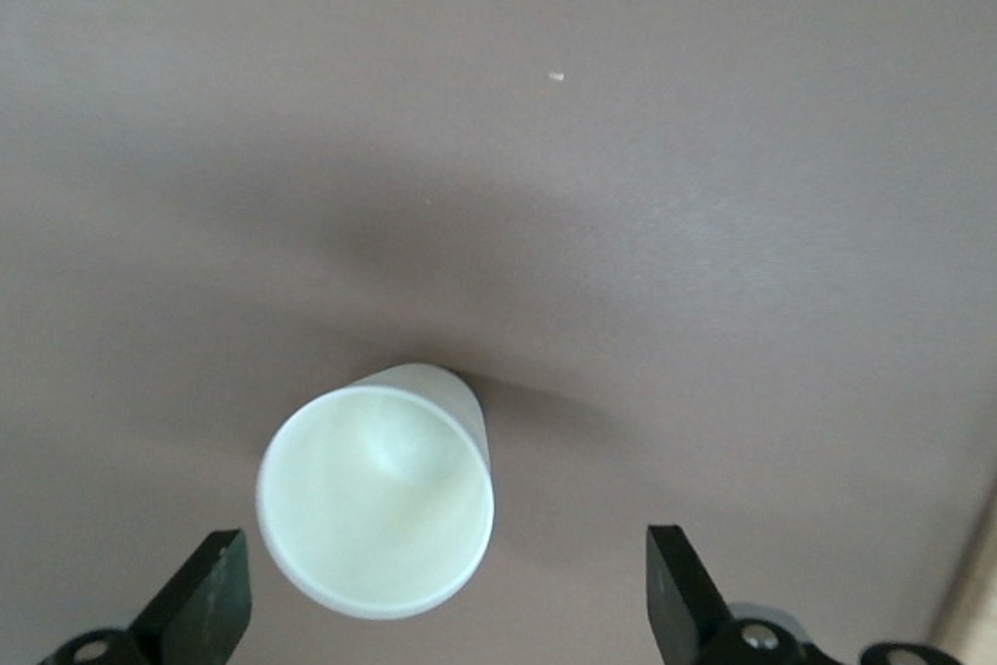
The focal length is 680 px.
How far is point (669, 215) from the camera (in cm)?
27.6
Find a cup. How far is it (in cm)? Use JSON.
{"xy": [378, 489], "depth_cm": 27.3}
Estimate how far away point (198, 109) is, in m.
0.286
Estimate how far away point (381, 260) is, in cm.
28.7
